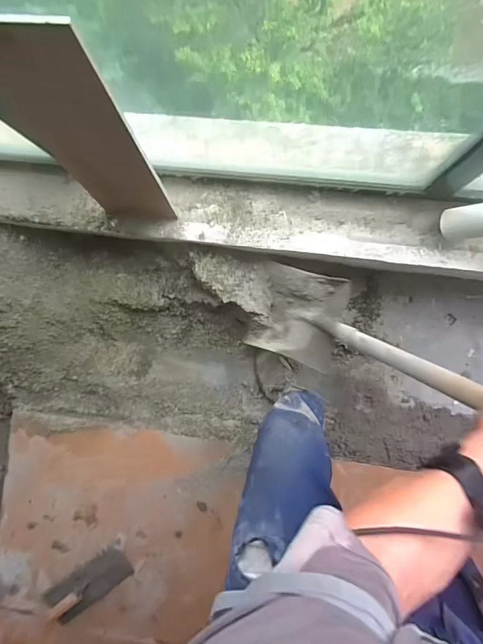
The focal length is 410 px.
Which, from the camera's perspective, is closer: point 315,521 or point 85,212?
point 315,521

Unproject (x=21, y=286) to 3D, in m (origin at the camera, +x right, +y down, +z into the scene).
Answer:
(-0.613, -0.101, 1.135)

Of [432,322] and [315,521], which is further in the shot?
[432,322]

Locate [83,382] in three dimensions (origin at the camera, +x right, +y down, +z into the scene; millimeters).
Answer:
(-490, 184, 1274)

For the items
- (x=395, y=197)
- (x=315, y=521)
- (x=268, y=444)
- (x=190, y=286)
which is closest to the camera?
(x=315, y=521)

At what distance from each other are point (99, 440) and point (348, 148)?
1.06 m

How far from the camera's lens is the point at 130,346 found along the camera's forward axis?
1.27 m

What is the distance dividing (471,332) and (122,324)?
40.27 inches

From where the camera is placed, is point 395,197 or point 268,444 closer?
point 268,444

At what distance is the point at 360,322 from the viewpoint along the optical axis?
120.2 cm

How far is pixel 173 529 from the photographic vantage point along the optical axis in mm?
1214

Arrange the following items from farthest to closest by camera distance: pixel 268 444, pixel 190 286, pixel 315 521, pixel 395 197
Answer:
pixel 190 286 → pixel 395 197 → pixel 268 444 → pixel 315 521

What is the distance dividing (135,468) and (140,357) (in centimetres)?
32.3

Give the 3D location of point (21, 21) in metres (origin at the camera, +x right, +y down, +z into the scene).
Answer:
(-0.272, -0.371, 0.489)

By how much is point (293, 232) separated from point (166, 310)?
0.43 metres

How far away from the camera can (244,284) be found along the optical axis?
111.8 cm

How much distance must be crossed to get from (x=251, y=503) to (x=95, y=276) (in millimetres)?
812

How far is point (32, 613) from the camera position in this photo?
48.64 inches

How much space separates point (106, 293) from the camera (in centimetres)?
119.0

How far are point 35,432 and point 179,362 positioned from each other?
1.520 feet

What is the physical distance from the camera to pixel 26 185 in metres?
1.08

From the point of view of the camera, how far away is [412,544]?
365 mm

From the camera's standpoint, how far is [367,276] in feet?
3.93
